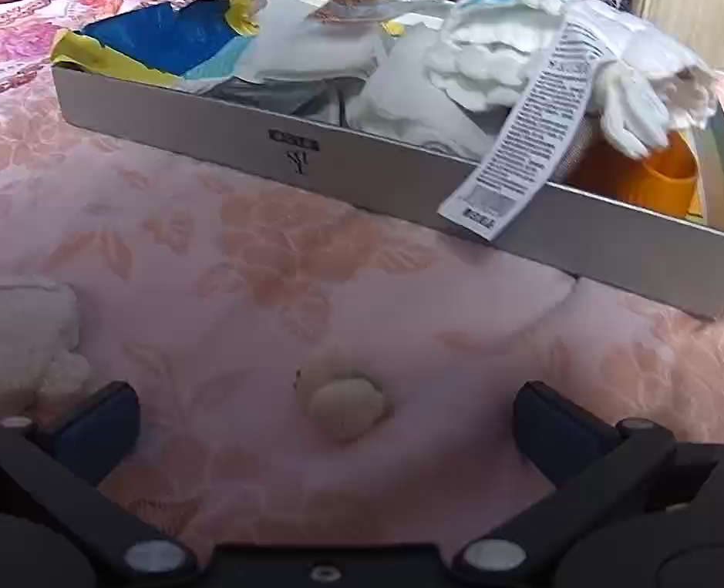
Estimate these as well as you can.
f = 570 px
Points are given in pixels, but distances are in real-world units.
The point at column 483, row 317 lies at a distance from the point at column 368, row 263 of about 4.6 cm.
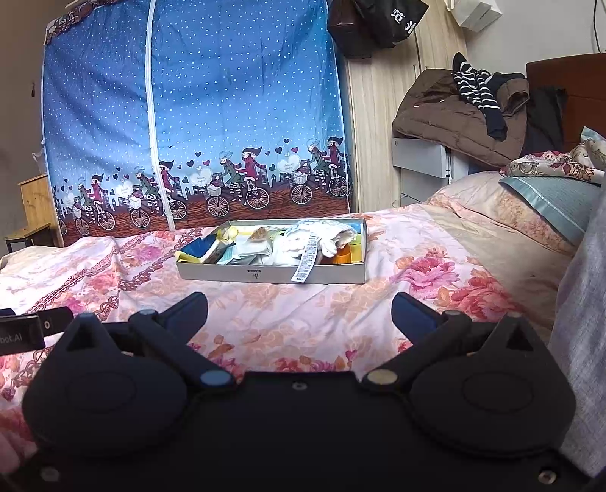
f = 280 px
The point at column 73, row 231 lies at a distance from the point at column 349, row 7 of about 143.2 cm.
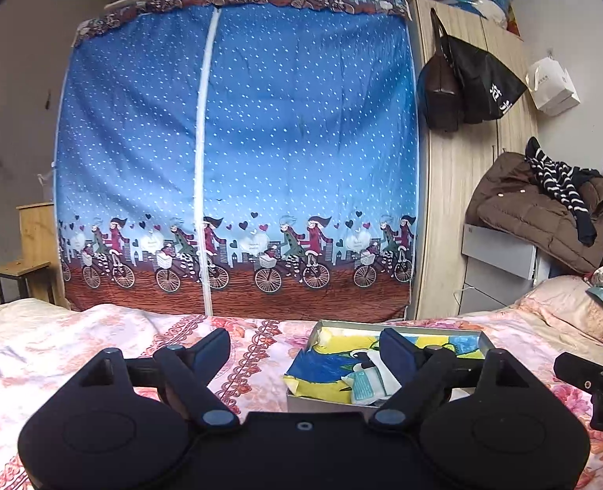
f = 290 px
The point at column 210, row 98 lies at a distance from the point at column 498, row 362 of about 117.2 cm.
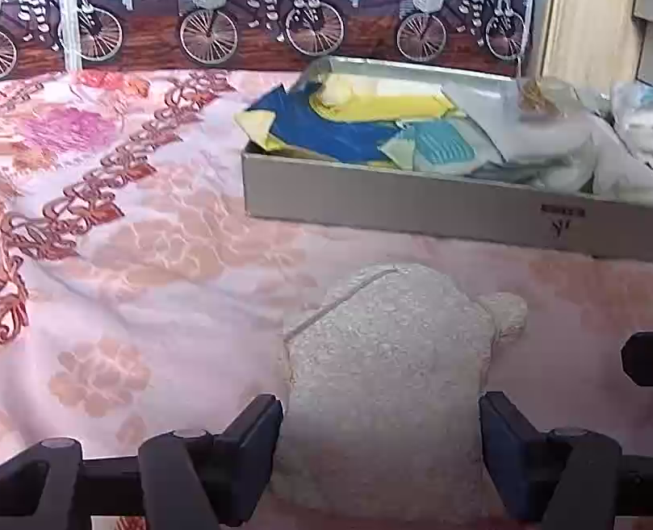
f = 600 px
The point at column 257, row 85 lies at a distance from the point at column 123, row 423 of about 42.1 cm.
